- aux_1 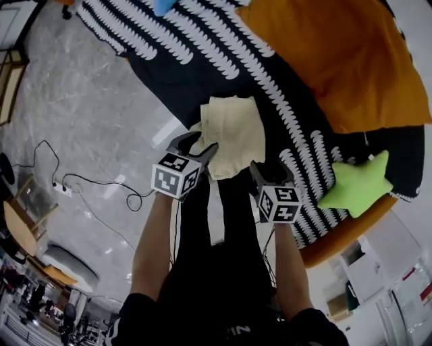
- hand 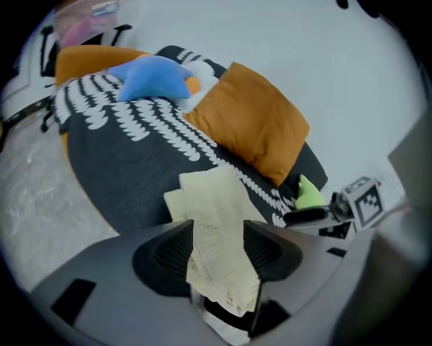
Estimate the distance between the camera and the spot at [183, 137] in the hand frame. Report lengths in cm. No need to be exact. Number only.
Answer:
27
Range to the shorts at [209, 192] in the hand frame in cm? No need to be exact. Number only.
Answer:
19
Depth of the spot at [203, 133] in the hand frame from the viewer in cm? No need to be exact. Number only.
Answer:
35
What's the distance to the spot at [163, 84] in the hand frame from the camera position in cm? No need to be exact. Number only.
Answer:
26
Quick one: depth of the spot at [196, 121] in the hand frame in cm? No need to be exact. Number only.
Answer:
34
